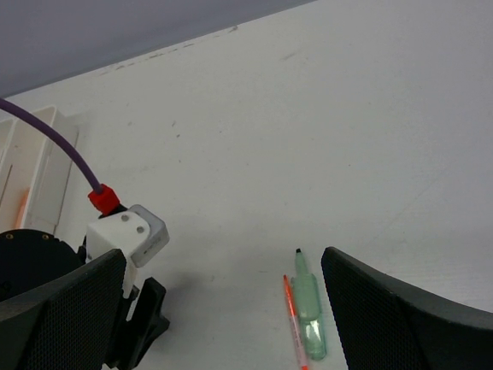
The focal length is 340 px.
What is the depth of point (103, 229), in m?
0.272
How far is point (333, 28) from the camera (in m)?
0.487
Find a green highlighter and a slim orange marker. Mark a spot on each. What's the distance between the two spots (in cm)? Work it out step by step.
Green highlighter: at (303, 284), depth ≈ 35.2 cm
Slim orange marker: at (300, 351), depth ≈ 33.6 cm
Offset in the image plane ≈ 6.4 cm
Depth offset = 35.2 - 33.6 = 1.6 cm
Total distance = √(offset in the image plane² + depth offset²) = √(6.4² + 1.6²) = 6.6 cm
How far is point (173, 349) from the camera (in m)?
0.389
